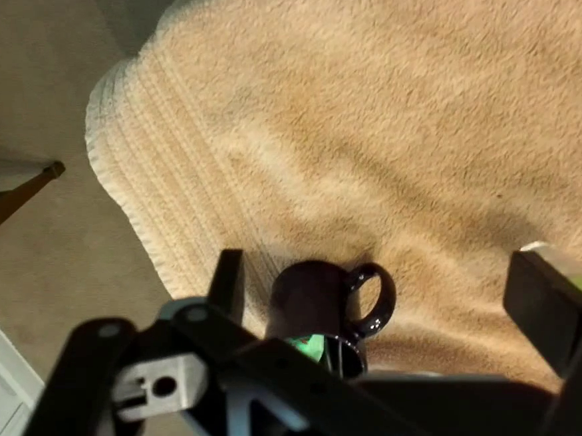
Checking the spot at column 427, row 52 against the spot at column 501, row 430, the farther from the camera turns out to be the spot at column 427, row 52.
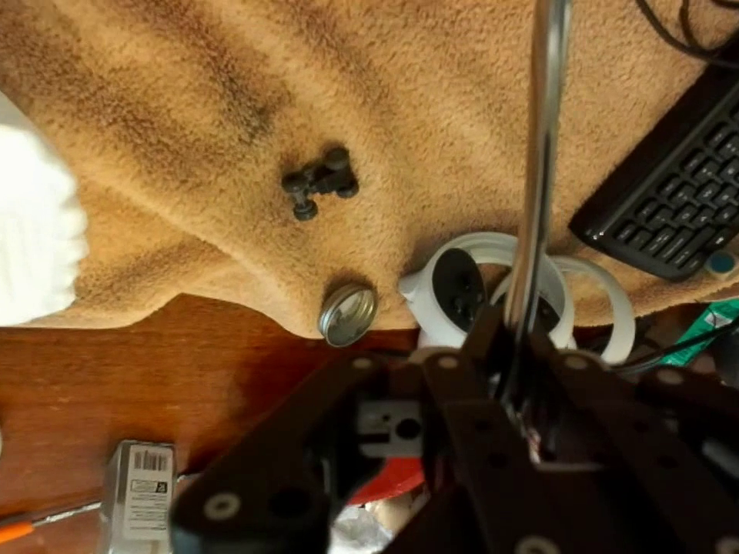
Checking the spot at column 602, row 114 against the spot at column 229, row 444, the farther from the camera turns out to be the spot at column 229, row 444.
